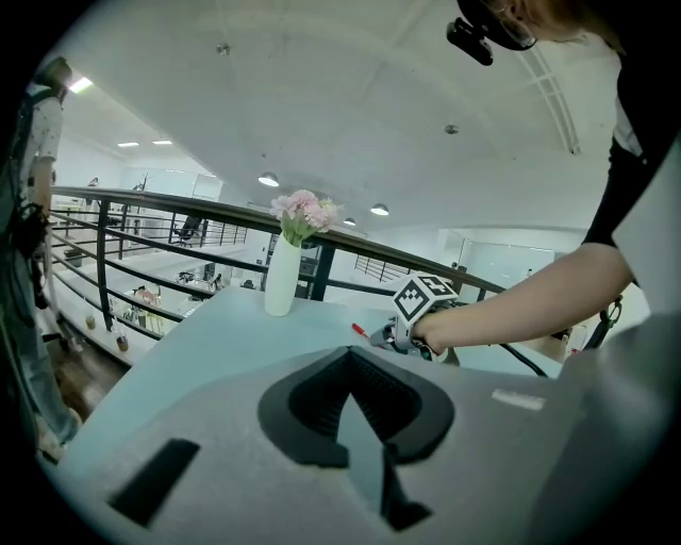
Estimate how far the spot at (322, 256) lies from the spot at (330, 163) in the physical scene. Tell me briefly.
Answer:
It's about 4.98m.
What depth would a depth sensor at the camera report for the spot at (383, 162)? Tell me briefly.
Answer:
Looks like 3.89m.
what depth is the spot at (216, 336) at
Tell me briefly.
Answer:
Looks like 0.23m.
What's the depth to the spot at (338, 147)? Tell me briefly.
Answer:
Its depth is about 3.64m.
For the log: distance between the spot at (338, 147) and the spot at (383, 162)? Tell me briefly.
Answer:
The distance is about 1.27m.
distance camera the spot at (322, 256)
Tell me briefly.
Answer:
That's 0.74m.
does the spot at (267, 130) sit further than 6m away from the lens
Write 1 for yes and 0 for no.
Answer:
0
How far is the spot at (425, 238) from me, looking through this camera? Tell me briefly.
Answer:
Its depth is about 4.87m.
